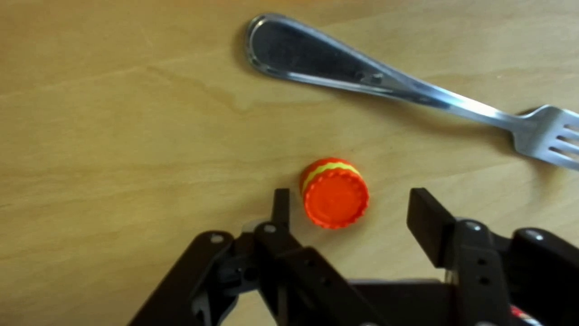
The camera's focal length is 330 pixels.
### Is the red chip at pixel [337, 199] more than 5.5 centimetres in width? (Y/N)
N.

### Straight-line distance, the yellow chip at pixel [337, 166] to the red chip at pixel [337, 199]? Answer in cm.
1.6 centimetres.

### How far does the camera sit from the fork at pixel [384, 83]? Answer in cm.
14.8 centimetres.

